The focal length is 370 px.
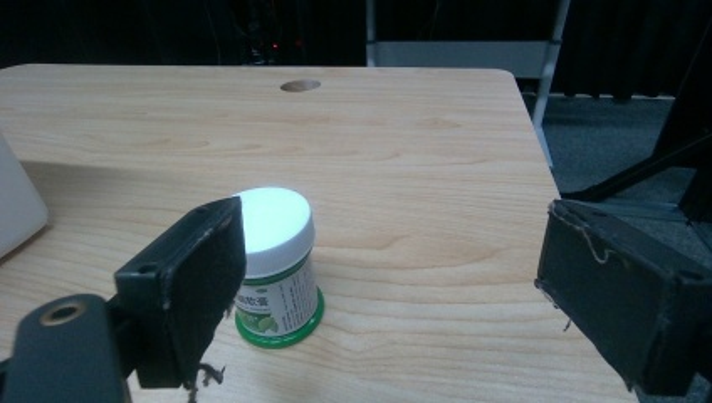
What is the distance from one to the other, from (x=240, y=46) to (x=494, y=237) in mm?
1757

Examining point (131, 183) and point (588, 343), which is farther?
point (131, 183)

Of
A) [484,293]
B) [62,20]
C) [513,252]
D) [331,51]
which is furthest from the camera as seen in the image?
[331,51]

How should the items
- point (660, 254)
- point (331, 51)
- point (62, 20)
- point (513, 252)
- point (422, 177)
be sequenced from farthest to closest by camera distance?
point (331, 51) > point (62, 20) > point (422, 177) > point (513, 252) > point (660, 254)

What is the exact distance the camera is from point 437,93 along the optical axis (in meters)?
0.395

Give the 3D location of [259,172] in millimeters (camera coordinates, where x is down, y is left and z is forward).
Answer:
(-22, 71, 272)

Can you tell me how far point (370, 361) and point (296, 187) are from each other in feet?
0.456

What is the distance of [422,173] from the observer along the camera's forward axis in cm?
25.8

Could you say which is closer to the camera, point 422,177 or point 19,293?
point 19,293

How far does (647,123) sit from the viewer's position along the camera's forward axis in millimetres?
1874

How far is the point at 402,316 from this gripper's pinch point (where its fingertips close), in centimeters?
6.5

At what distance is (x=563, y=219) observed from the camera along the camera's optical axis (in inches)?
3.28

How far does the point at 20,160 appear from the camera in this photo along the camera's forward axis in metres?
0.311

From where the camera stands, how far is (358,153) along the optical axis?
28.9cm

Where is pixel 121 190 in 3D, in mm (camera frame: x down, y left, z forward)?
(-7, 167, 260)

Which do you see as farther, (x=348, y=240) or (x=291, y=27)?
(x=291, y=27)

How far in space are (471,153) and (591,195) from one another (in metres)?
1.261

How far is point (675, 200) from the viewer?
50.83 inches

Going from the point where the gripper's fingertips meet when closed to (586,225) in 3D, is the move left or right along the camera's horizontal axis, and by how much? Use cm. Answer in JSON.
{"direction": "right", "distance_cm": 4.1}

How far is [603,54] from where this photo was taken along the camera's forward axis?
1.989m

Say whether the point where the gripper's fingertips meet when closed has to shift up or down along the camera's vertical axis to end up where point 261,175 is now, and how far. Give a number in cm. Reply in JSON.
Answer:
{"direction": "up", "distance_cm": 2.5}

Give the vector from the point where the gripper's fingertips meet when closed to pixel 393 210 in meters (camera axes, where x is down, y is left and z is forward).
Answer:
(-0.001, -0.015, 0.111)

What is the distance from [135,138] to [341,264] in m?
0.263

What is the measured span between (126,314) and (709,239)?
5.051ft

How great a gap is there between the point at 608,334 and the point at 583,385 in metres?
0.077

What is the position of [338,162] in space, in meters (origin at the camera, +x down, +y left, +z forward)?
(-0.030, 0.013, 0.279)

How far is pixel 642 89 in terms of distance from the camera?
2051 mm
